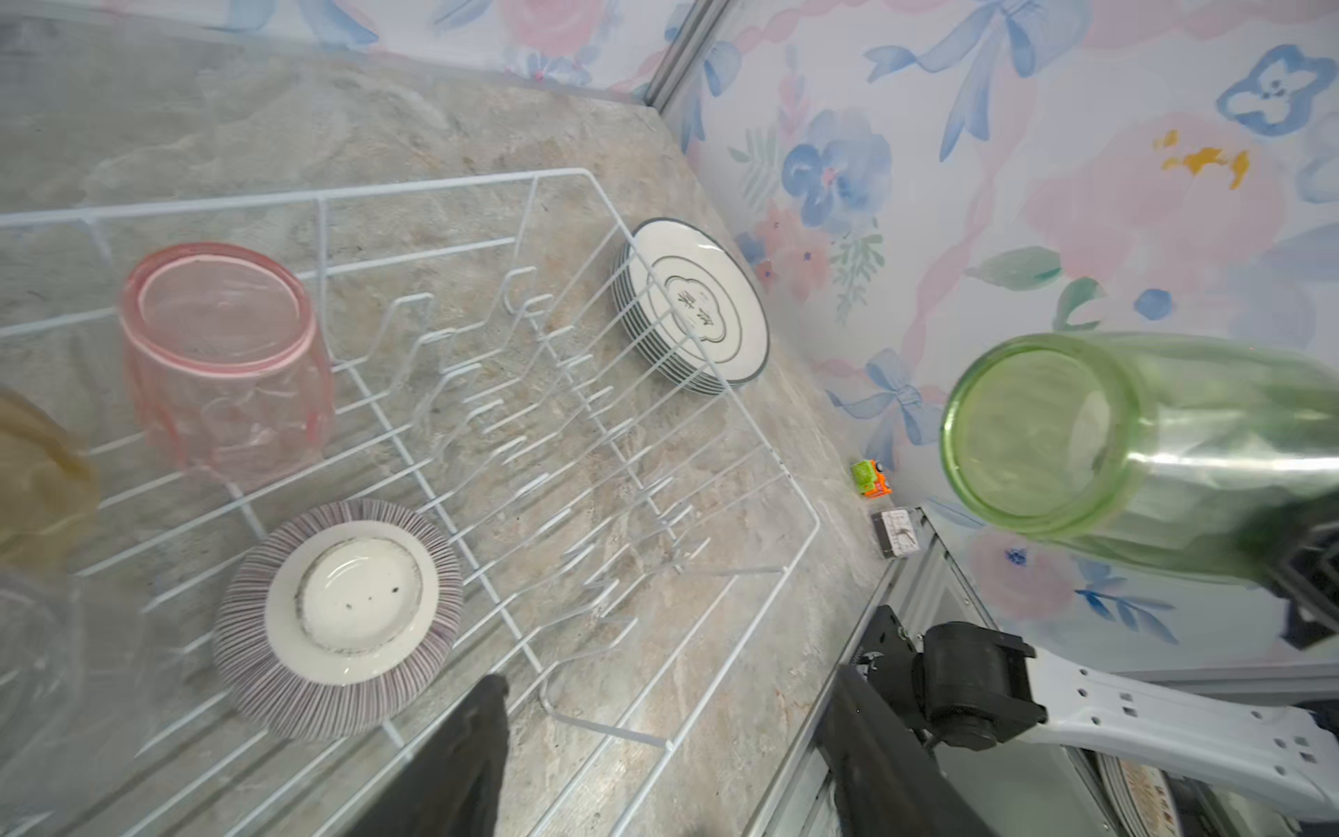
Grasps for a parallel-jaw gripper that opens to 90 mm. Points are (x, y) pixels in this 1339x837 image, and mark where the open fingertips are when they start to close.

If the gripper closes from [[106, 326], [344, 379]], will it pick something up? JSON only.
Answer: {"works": true}

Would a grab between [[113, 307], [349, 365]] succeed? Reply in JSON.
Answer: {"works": true}

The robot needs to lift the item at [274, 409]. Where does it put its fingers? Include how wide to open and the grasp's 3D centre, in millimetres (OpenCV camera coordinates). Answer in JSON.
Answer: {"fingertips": [[108, 340], [342, 373]], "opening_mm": 82, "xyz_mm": [-199, -31, 222]}

